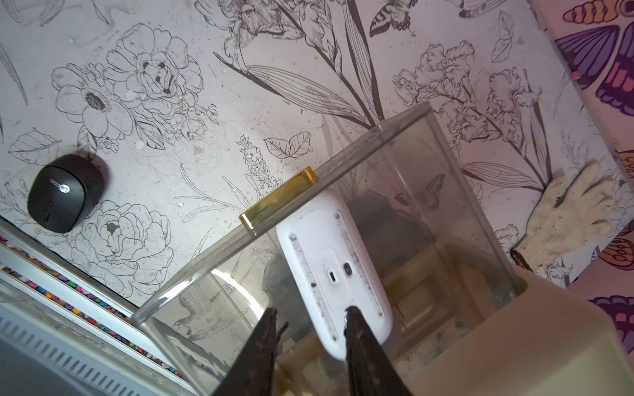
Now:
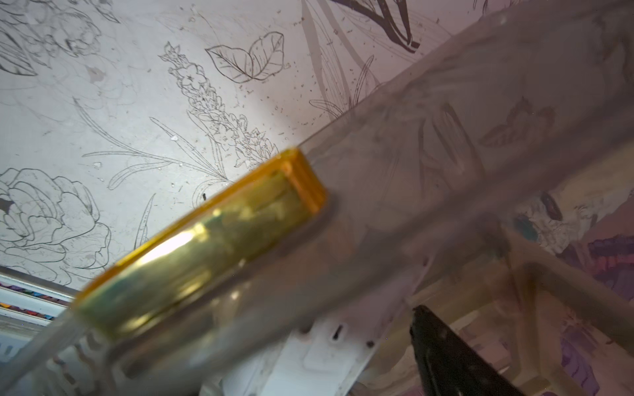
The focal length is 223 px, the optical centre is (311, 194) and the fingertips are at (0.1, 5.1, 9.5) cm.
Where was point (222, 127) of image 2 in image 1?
[265, 185]
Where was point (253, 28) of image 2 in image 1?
[293, 129]
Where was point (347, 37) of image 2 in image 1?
[349, 135]
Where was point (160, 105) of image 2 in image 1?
[230, 169]
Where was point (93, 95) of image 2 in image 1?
[192, 161]
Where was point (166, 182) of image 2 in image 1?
[221, 220]
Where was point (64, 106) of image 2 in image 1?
[174, 167]
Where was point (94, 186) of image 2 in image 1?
[174, 219]
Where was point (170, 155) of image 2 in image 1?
[228, 201]
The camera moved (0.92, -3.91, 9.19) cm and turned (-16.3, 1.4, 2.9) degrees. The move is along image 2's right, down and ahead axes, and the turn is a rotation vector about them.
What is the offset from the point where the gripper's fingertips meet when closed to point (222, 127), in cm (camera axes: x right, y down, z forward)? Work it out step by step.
Match in image 1: (265, 185)
Lens distortion: small
With the camera's turn undone = (265, 185) rotated by (16.3, -1.4, -2.9) degrees = (255, 121)
Shift in x = 255 - 222 = 33 px
Pixels from centre = 255 - 311 = -56 px
Depth = (focal length * move right - pixels from centre * move ahead) / shift = (223 * 0.92 - (-56) * 9.19) / 33 = (205.16 - (-514.64)) / 33 = 719.8 / 33 = 21.8 cm
Right of the camera: about -8.7 cm
Down from the camera: about -6.1 cm
From the fingertips = (right, down, depth) - fingertips = (-8.7, -6.1, 21.8) - (0.1, 5.1, 9.5) = (-8.8, -11.2, 12.3) cm
Between the fingers? no
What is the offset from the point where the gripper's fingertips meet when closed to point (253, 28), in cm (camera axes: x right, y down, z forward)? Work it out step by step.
Match in image 1: (293, 129)
Lens distortion: small
With the camera's turn undone = (293, 129) rotated by (16.3, -1.4, -2.9) degrees = (279, 53)
Shift in x = 279 - 253 = 26 px
Pixels from centre = 279 - 311 = -32 px
Depth = (focal length * move right - pixels from centre * move ahead) / shift = (223 * 0.92 - (-32) * 9.19) / 26 = (205.16 - (-294.08)) / 26 = 499.24 / 26 = 19.2 cm
Right of the camera: about -5.0 cm
Down from the camera: about -13.3 cm
From the fingertips = (right, down, depth) - fingertips = (-5.0, -13.3, 19.2) - (0.1, 5.1, 9.5) = (-5.1, -18.4, 9.7) cm
Between the fingers? no
